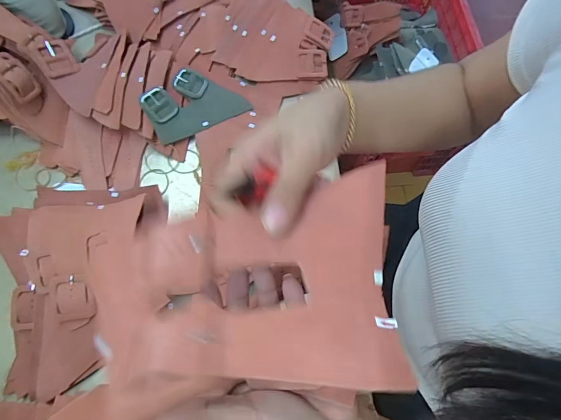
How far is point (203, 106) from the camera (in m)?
0.528
